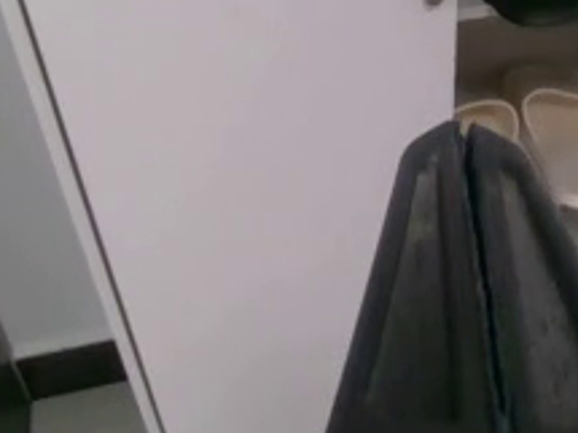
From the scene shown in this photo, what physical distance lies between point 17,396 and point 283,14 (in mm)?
653

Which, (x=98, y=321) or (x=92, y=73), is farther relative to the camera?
(x=98, y=321)

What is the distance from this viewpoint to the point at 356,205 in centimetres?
58.9

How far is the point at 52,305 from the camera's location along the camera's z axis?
961 millimetres

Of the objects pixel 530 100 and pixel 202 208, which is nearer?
pixel 202 208

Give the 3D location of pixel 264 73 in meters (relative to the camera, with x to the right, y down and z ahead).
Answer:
(-0.013, -0.082, 0.511)

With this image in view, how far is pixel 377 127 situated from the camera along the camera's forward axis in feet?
1.803

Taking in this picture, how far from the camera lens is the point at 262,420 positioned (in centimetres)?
72.6

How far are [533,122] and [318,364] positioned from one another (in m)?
0.288

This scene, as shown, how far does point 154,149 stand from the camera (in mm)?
533

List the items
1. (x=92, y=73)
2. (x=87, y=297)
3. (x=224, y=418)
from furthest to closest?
1. (x=87, y=297)
2. (x=224, y=418)
3. (x=92, y=73)

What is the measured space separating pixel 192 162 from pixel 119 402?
549mm

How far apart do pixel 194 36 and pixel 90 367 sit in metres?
0.619

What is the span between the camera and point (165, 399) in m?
0.687

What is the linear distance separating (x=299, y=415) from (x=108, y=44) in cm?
37.3

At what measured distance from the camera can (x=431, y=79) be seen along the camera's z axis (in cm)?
53.3

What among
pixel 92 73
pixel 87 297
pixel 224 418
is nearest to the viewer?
pixel 92 73

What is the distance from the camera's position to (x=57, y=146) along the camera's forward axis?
522 millimetres

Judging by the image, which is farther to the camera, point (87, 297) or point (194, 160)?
point (87, 297)

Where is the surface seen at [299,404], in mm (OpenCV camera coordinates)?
(11, 154, 723)

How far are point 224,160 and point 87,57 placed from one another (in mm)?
105

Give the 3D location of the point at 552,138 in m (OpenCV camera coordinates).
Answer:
(0.234, -0.068, 0.753)

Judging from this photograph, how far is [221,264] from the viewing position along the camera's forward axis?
603 mm
